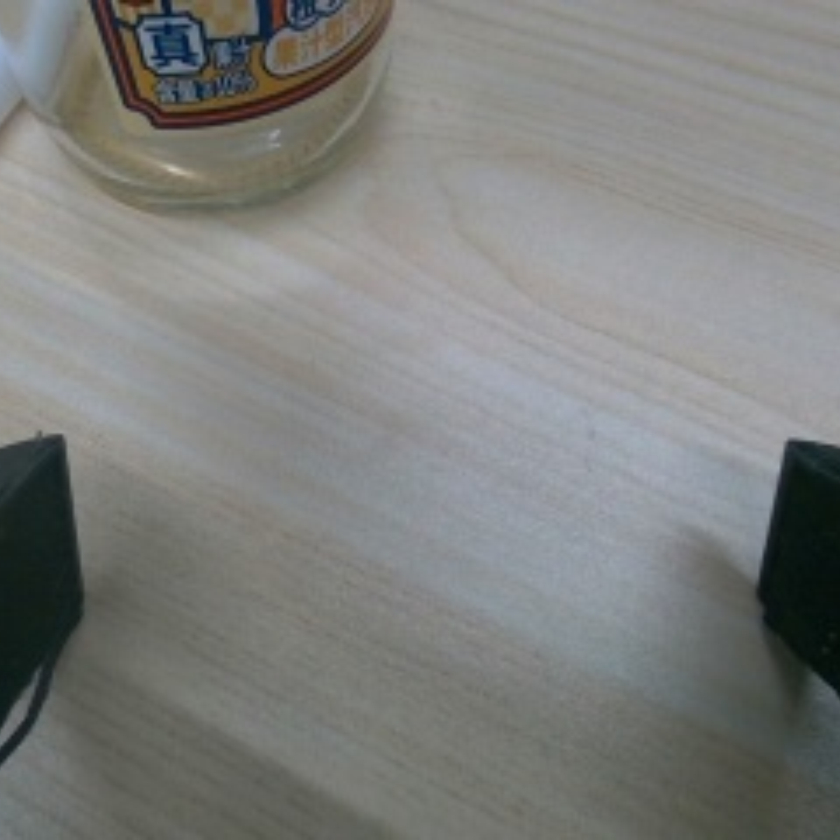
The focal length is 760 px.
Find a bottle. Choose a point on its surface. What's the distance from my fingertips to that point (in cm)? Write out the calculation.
Where the fingertips would meet: at (408, 463), depth ≈ 11.2 cm
Bottle: at (197, 96), depth ≈ 10.3 cm
Ahead = object depth − fingertip depth = 10.3 − 11.2 = -0.9 cm
Right of the fingertips ≈ -2.9 cm
Down from the fingertips ≈ -5.1 cm
Total distance = √(ahead² + right² + down²) = √((-0.9)² + (-2.9)² + (-5.1)²) = 5.9 cm
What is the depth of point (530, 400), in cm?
11.2
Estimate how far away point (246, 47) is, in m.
0.10
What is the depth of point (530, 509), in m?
0.10
